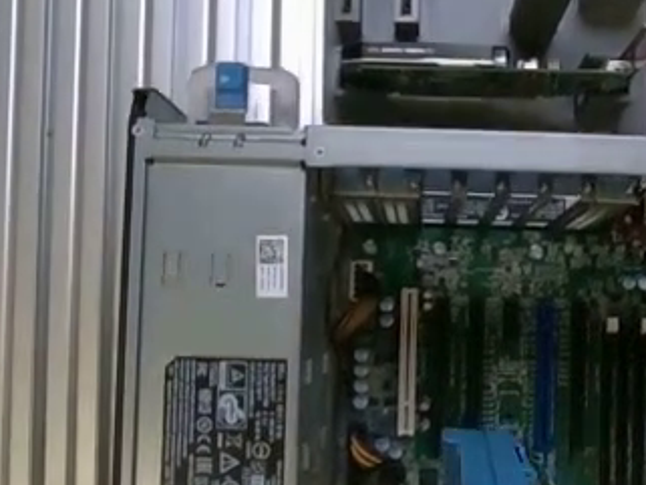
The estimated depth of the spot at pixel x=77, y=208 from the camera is 521 millimeters.
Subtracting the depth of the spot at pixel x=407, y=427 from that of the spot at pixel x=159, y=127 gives -107 millimeters.
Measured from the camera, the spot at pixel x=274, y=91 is 371 millimeters away.
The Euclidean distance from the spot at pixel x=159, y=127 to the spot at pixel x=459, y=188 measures 133 millimeters.
